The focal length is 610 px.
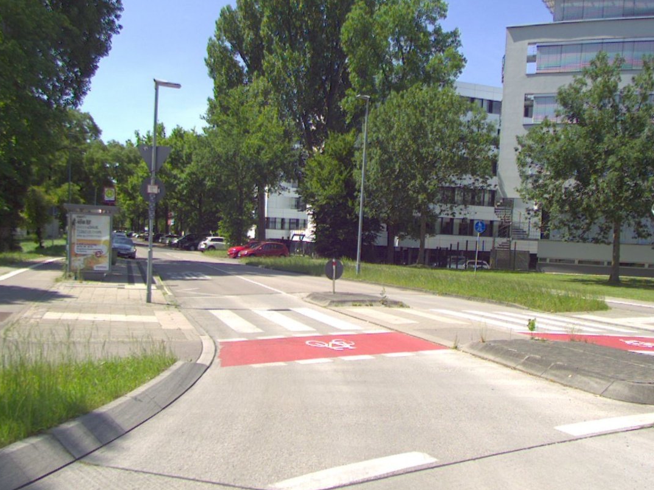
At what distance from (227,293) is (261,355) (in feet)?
32.3

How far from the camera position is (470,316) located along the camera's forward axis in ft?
46.6

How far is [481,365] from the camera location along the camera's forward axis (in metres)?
8.20

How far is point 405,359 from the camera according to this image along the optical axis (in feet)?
27.6

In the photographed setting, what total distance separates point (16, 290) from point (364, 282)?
1496 cm

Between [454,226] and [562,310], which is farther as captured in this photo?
[454,226]

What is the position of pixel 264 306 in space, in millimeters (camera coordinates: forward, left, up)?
(14749, 1549, -1453)

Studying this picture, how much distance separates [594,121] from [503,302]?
1479 centimetres

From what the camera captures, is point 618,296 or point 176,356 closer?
point 176,356

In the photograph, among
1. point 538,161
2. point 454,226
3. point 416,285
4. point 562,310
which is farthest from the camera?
point 454,226

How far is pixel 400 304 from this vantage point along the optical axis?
15918 millimetres

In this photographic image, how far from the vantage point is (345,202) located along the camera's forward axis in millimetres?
50454

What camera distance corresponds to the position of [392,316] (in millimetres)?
12974

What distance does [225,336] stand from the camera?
33.3 ft

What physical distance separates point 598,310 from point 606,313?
132cm

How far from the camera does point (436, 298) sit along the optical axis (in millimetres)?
19631

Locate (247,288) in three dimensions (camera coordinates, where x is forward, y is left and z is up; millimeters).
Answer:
(19840, 2632, -1393)

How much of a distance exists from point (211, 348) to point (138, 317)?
354 cm

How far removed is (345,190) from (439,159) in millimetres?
8496

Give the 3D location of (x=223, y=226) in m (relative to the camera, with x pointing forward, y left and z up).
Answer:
(54.46, 9.40, 1.56)

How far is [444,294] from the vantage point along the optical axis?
2225 centimetres

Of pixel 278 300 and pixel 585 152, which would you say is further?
pixel 585 152

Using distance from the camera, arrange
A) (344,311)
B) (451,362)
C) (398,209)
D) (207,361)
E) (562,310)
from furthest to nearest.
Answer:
(398,209)
(562,310)
(344,311)
(451,362)
(207,361)
